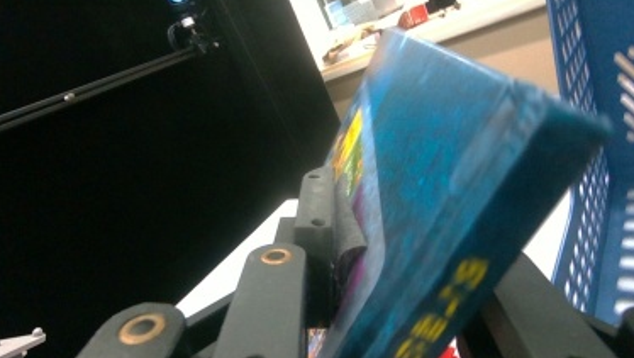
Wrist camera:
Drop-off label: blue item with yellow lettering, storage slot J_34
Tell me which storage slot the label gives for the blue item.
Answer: slot J_34
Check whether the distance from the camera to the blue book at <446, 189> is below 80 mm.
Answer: yes
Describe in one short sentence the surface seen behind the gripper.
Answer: There is a plain white surface behind the gripper.
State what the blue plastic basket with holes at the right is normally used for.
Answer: holding or carrying items
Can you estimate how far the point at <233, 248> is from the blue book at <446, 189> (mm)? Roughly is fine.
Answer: 1481
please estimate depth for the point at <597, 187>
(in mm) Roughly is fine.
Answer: 308
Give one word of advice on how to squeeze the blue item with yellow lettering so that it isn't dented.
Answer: gently
